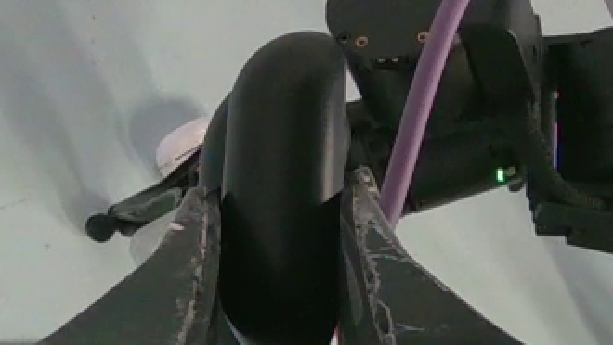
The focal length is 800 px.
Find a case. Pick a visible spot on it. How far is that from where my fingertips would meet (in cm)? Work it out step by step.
Where the fingertips would meet: at (290, 207), depth ≈ 14.9 cm
Case: at (279, 178), depth ≈ 13.7 cm
Forward = object depth − fingertip depth = 13.7 − 14.9 = -1.2 cm
Right of the fingertips ≈ -0.2 cm
Down from the fingertips ≈ -0.6 cm
Total distance = √(forward² + right² + down²) = √((-1.2)² + (-0.2)² + (-0.6)²) = 1.4 cm
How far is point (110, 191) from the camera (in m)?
0.454
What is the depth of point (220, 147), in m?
0.163
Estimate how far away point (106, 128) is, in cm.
46.7
